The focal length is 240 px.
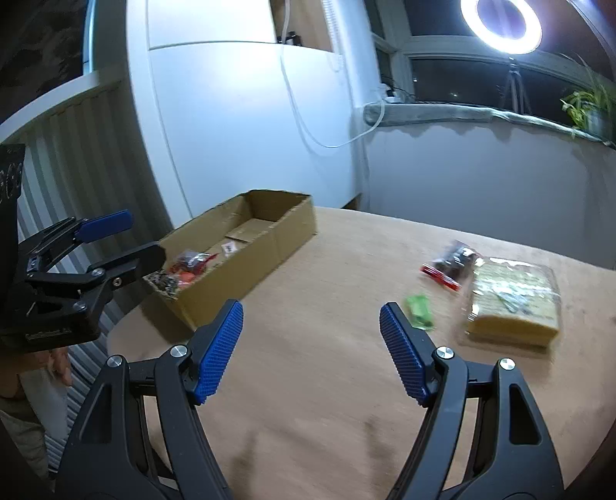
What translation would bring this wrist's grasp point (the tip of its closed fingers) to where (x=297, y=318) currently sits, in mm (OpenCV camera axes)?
(-13, 42, 111)

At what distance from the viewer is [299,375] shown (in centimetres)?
18.1

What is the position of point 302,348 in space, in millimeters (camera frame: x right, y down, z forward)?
(-7, 98, 206)

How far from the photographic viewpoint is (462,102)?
3.212 ft

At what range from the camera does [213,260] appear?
36.3cm

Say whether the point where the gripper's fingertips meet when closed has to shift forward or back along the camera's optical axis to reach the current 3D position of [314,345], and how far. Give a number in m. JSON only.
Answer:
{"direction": "forward", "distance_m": 0.077}

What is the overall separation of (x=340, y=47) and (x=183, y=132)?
2.058 ft

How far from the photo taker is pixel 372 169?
78.5 cm

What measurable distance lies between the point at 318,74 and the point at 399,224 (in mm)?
492

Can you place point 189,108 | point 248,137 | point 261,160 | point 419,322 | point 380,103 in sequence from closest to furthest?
1. point 419,322
2. point 189,108
3. point 248,137
4. point 261,160
5. point 380,103

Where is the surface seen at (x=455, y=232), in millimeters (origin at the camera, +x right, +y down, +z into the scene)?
(227, -17, 319)

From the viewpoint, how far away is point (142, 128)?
262 mm

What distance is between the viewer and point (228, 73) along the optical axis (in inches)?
13.90

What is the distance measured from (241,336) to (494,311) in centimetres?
24.6

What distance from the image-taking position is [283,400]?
6.35 inches

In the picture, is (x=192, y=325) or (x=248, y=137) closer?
(x=192, y=325)

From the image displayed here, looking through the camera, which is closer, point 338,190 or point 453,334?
point 453,334

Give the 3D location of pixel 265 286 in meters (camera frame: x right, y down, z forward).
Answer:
(-0.055, 0.054, 0.293)

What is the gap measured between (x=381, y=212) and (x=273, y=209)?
0.543m

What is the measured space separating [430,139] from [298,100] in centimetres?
40.9

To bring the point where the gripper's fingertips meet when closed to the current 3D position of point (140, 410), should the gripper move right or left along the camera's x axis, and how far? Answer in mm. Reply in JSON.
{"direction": "left", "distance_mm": 61}

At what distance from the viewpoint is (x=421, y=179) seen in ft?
2.260

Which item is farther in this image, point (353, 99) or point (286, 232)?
point (353, 99)

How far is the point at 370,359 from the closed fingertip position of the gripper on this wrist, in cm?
9.9

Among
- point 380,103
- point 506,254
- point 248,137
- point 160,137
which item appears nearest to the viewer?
point 506,254

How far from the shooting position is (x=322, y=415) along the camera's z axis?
0.477ft

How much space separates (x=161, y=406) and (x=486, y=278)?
258mm
